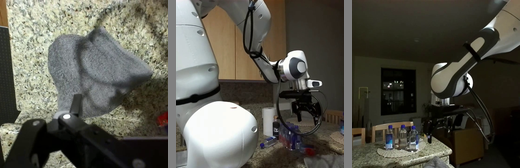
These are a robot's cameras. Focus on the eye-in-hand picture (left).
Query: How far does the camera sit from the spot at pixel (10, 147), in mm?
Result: 523mm.
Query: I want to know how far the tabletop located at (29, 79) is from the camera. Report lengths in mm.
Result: 535mm.
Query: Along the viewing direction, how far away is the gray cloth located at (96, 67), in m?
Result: 0.387m.
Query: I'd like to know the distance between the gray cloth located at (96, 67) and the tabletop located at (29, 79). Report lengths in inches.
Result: 9.7in.
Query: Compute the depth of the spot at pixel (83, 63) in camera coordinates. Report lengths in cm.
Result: 37.7cm.
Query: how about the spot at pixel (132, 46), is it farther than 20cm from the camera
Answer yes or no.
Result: Yes.
